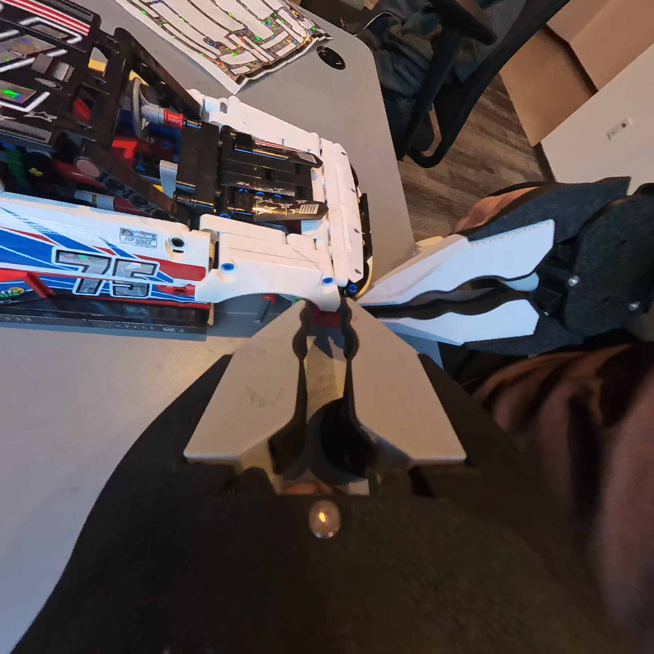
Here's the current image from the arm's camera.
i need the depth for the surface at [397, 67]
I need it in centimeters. 71.8
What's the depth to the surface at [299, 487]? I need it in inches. 5.6
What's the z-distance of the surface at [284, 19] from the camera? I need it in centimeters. 28.5
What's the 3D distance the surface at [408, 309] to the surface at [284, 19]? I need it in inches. 13.7
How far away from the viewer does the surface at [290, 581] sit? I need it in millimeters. 43
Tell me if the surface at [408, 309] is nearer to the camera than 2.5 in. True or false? False
